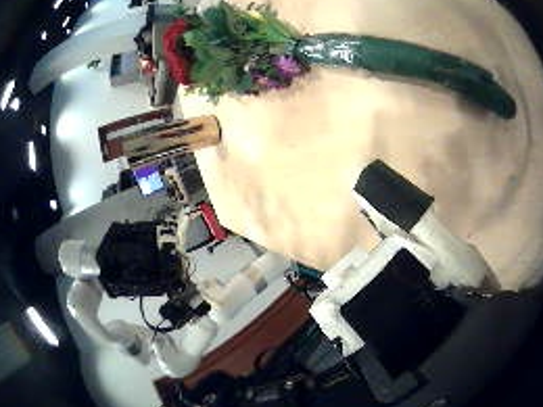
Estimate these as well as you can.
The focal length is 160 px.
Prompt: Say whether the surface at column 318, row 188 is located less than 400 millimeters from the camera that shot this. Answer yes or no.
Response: yes

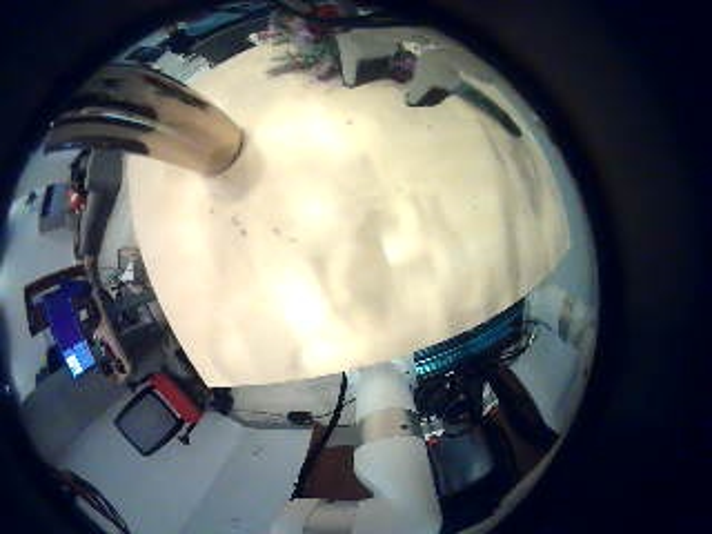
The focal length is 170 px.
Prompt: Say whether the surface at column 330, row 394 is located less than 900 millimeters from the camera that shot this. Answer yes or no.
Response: no

